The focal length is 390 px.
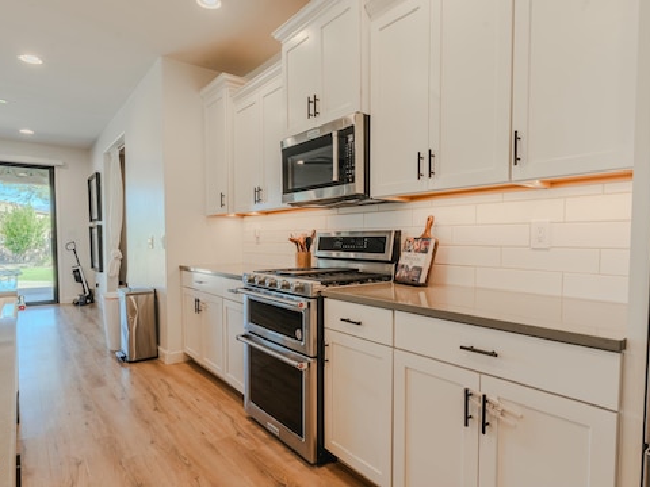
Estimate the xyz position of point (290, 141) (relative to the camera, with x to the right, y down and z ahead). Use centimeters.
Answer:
(-22, -66, 254)

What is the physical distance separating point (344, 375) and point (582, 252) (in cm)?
113

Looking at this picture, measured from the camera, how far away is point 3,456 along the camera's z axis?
0.39m

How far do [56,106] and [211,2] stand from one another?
3.28 m

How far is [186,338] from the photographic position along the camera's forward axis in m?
3.58

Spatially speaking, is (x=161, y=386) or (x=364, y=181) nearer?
(x=364, y=181)

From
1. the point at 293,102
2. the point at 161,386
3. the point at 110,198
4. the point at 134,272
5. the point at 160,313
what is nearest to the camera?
the point at 293,102

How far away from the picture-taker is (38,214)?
677cm

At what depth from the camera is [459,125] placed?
1657 mm

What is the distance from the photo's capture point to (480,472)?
129 centimetres

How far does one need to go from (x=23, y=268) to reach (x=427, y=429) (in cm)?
759

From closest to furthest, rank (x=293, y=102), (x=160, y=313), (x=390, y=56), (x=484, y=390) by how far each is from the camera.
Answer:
(x=484, y=390) < (x=390, y=56) < (x=293, y=102) < (x=160, y=313)

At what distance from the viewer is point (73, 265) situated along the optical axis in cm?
699

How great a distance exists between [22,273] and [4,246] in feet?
1.71

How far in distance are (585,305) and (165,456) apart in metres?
2.12

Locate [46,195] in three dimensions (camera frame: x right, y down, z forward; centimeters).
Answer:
(-481, -83, 686)

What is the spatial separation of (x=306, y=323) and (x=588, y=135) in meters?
1.38

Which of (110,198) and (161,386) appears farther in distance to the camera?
(110,198)

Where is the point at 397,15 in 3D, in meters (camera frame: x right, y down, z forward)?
(0.35, -1.10, 1.88)

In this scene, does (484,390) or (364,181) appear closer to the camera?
(484,390)

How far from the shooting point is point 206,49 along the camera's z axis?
3.35 meters

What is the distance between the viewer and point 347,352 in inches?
71.3

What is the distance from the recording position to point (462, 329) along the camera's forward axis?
1.33 meters
